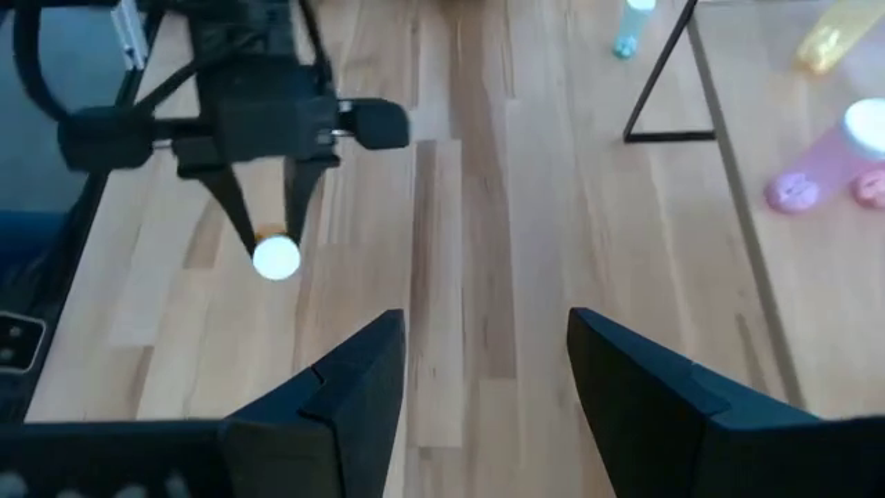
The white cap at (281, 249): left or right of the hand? left
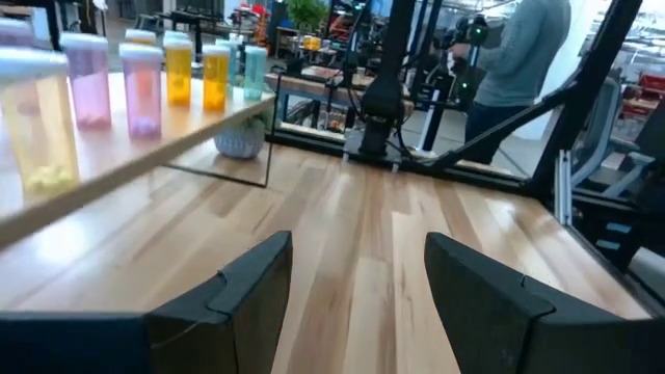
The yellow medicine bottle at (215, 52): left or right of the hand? left
